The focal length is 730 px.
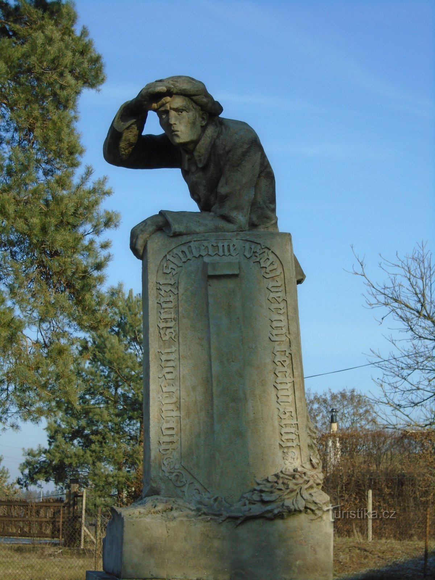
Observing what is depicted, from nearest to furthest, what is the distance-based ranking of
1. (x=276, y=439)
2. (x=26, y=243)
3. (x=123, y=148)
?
(x=276, y=439)
(x=123, y=148)
(x=26, y=243)

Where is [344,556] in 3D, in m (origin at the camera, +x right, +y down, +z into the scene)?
(2.22, 4.68, 12.85)

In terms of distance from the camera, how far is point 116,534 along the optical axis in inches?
133

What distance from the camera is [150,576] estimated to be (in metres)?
3.20

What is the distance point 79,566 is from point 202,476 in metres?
9.67

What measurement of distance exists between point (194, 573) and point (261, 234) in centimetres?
166

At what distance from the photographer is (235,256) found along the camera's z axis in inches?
146

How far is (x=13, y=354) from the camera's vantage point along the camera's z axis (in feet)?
38.4

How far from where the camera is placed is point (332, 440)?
18.6 metres

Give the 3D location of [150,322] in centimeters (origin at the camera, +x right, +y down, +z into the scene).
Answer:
(-33, 16, 365)

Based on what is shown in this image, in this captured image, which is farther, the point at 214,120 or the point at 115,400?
the point at 115,400

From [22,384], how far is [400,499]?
9.30 m

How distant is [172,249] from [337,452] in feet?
50.7

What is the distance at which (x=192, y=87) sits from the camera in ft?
12.6

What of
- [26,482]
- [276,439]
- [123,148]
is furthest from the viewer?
[26,482]

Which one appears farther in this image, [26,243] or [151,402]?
[26,243]

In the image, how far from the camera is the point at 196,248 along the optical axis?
146 inches

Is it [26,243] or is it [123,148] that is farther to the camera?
[26,243]

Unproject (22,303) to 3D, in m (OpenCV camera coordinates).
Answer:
(-3.16, 0.21, 11.90)

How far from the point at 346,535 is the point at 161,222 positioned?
46.0 feet

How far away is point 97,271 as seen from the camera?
1278cm

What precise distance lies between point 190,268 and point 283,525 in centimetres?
131

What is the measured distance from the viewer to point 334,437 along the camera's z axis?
18.6m
